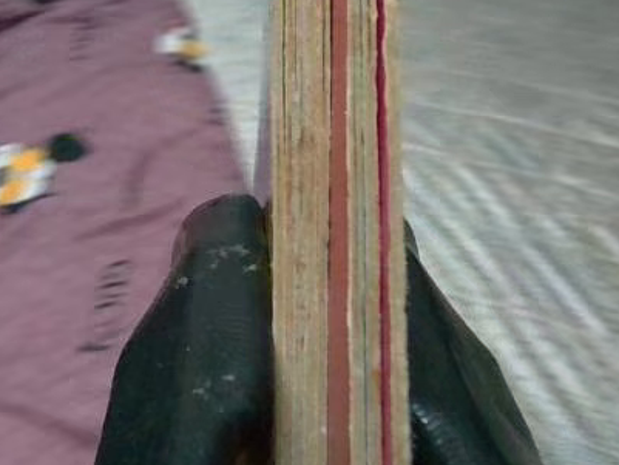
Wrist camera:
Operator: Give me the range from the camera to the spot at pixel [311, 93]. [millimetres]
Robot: Approx. 73mm
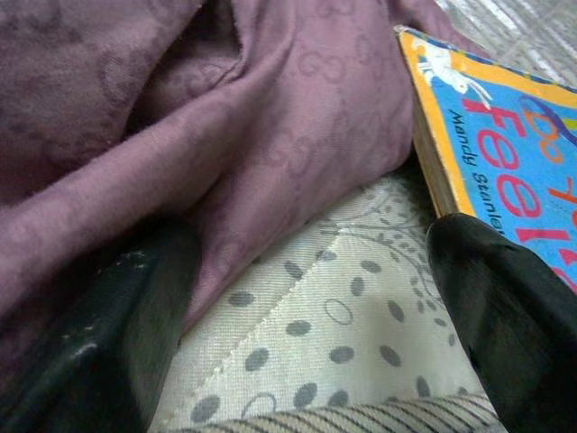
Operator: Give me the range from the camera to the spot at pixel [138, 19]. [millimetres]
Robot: Approx. 72mm
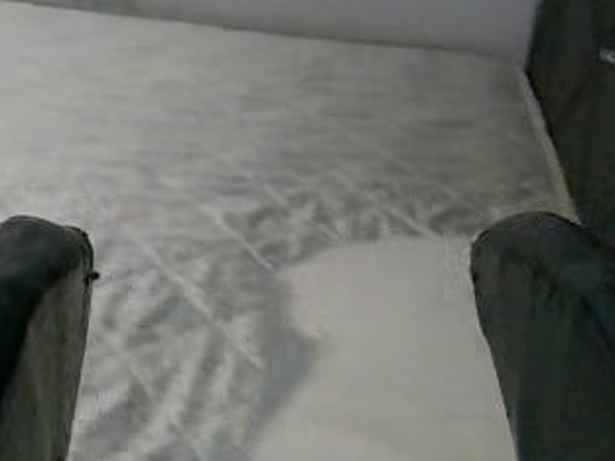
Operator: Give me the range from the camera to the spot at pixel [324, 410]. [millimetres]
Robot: Approx. 467mm
